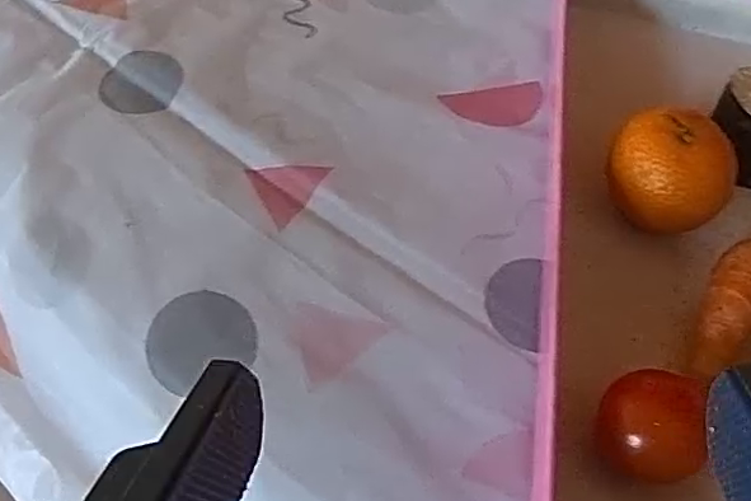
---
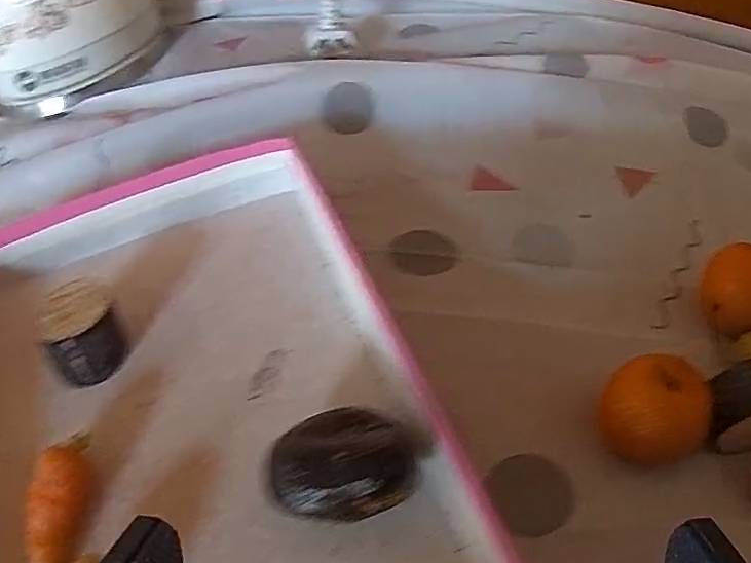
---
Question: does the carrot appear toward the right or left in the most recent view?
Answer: left

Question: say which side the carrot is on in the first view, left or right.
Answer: right

